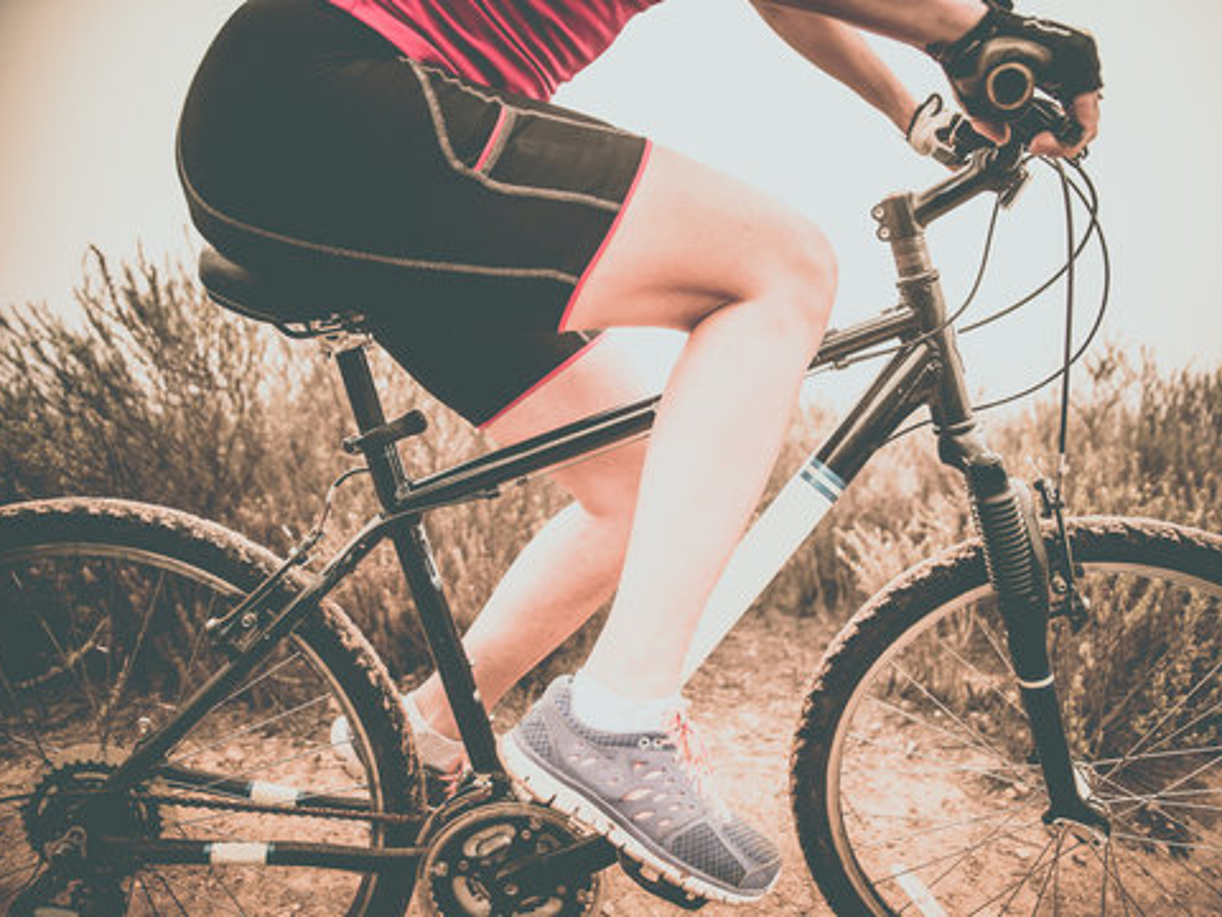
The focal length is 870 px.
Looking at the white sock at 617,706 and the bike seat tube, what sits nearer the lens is the white sock.
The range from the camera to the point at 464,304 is 79.3 cm.
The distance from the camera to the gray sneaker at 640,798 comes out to 84.7 cm.
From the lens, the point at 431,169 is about 75.9 cm away.
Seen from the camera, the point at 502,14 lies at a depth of 84.0 cm.
